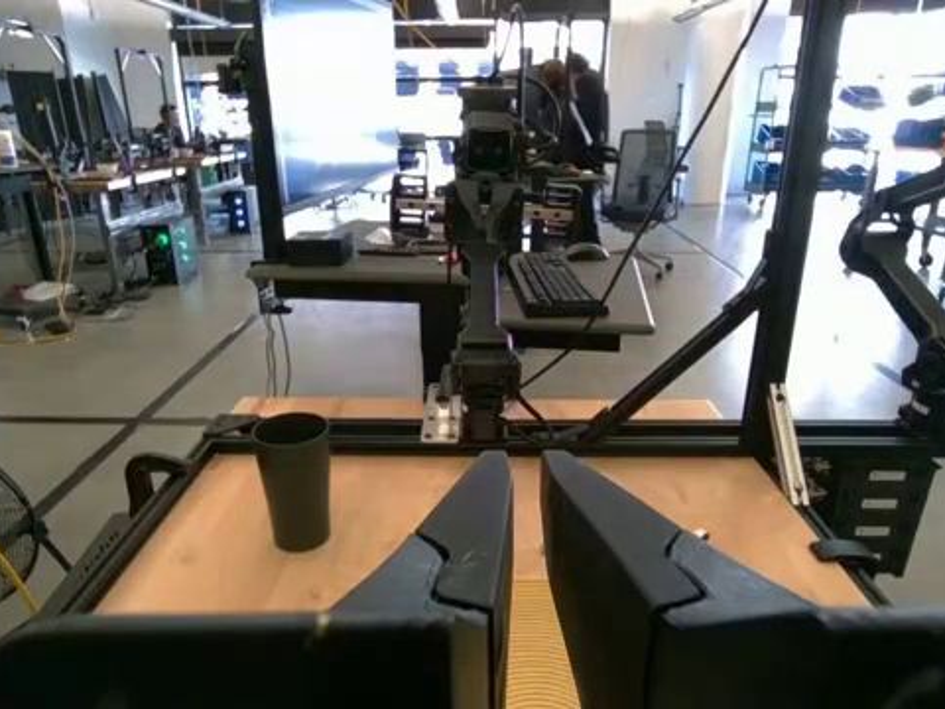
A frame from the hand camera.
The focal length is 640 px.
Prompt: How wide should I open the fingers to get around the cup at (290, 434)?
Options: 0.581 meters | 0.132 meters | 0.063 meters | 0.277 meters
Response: 0.063 meters

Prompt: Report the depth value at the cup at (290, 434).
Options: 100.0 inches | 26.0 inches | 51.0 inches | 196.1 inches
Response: 26.0 inches

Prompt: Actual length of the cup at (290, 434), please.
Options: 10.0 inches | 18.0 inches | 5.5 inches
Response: 5.5 inches

